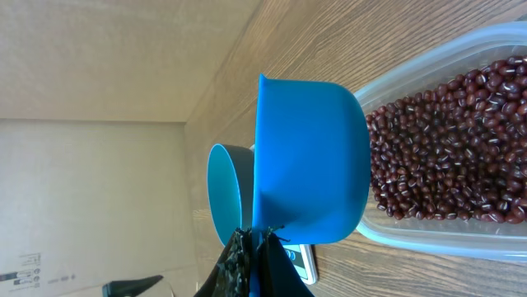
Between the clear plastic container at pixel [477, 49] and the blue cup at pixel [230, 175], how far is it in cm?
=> 41.2
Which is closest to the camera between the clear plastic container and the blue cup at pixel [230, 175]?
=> clear plastic container
